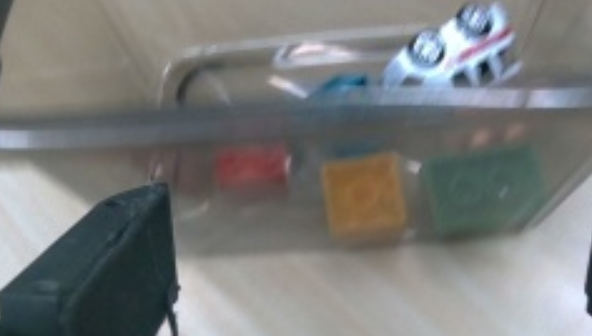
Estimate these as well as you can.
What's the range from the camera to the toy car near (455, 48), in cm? Roughly 24.3 centimetres.
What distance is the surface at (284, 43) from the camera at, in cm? Roughly 31.2 centimetres.
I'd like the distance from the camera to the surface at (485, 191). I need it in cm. Roughly 19.6 centimetres.
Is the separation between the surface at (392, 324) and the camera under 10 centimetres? No.
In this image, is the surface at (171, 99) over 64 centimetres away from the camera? No.
